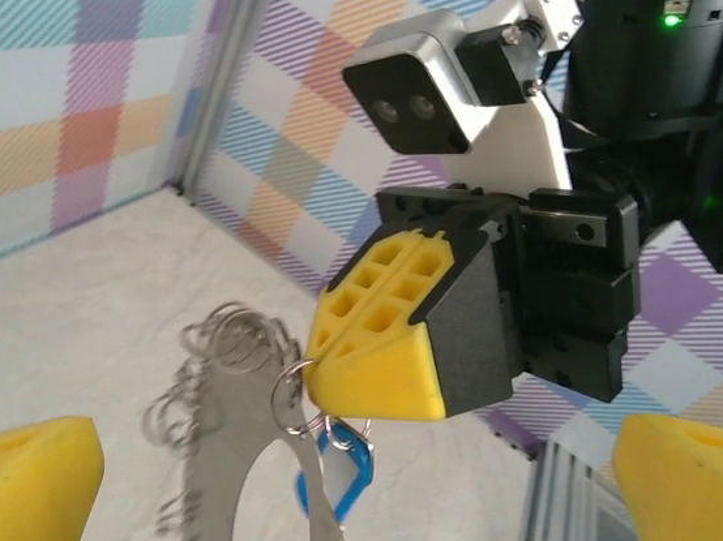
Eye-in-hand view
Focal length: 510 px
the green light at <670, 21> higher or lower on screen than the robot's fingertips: higher
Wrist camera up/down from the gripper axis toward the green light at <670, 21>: up
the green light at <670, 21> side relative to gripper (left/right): right
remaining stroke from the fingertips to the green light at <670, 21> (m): 0.130
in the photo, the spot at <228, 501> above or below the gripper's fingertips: below
